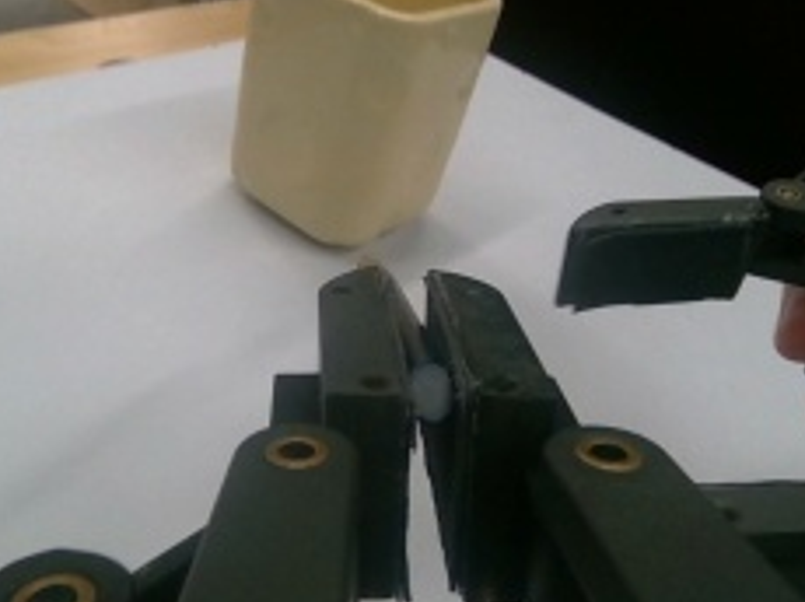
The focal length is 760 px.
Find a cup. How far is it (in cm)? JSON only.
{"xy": [358, 75], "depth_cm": 29.1}
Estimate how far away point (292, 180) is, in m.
0.33
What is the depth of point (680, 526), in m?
0.06
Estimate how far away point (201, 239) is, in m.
0.34
